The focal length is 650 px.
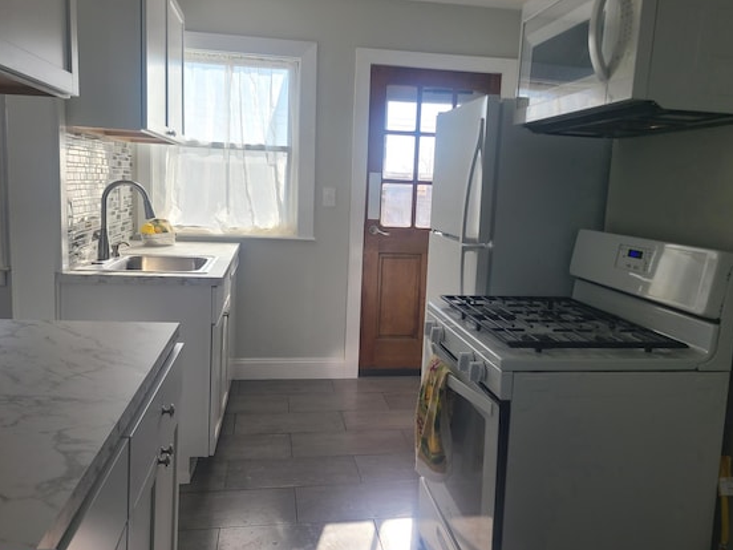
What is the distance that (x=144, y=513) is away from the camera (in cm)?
130

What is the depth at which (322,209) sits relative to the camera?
4.07m

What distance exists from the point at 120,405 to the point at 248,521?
1531 millimetres

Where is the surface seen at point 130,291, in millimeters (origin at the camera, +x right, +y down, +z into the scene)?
(-956, 67, 2656)

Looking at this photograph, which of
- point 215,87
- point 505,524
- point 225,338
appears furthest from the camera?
point 215,87

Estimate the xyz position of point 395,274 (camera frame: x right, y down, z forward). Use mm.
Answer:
(187, -5, 4236)

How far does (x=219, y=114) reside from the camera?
12.8 feet

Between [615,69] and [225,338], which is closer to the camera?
[615,69]

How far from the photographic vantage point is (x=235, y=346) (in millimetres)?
4082

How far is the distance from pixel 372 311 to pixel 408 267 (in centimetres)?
37

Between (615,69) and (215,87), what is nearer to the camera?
(615,69)

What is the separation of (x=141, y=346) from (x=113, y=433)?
1.60 feet

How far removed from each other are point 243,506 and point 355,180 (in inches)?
85.1

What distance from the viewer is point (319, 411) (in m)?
3.63

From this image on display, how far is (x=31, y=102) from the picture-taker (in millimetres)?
2512

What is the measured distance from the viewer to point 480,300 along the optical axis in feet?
7.45

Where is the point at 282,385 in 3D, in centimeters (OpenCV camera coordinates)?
(-52, 68, 404)

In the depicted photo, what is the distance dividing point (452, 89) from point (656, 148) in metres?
2.21

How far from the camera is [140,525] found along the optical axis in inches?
49.6

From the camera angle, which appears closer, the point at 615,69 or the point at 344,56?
the point at 615,69

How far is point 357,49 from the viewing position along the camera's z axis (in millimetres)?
3952

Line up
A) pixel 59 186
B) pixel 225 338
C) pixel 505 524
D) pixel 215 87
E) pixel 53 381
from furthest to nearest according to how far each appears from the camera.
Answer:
pixel 215 87 → pixel 225 338 → pixel 59 186 → pixel 505 524 → pixel 53 381

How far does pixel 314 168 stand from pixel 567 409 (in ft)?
8.96
